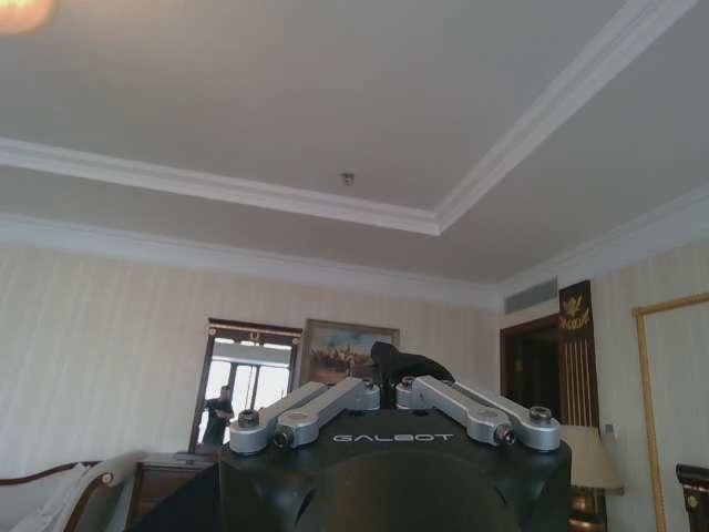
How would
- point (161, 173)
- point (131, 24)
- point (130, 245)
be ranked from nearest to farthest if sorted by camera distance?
point (131, 24) → point (161, 173) → point (130, 245)

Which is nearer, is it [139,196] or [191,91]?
[191,91]

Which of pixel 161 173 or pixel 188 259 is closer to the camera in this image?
pixel 161 173

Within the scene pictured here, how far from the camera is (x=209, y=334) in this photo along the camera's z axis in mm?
3384

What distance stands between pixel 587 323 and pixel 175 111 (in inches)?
107.81

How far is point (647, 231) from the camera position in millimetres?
2499

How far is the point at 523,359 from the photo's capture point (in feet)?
12.27

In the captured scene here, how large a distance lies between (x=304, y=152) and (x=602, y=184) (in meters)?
1.56

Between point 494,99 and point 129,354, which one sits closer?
point 494,99

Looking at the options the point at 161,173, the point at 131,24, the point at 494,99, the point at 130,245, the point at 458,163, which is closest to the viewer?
the point at 131,24

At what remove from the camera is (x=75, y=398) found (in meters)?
3.14

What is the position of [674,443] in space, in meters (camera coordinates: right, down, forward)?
(1.582, 0.854, 2.155)

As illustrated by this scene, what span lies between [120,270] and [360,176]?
84.65 inches

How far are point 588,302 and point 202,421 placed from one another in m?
2.85

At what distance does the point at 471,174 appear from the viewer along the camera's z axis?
243.0 centimetres

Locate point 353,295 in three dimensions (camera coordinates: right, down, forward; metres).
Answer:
(-0.017, 0.201, 3.789)

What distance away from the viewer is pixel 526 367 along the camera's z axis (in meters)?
3.71

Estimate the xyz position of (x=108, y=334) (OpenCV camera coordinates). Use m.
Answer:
(-1.883, 0.471, 3.300)

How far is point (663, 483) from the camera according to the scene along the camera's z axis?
2175 millimetres

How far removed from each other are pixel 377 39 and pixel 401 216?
143.8cm

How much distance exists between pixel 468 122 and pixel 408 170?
1.654 feet

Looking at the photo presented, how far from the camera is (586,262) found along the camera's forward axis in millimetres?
2963

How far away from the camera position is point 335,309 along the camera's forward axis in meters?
3.72
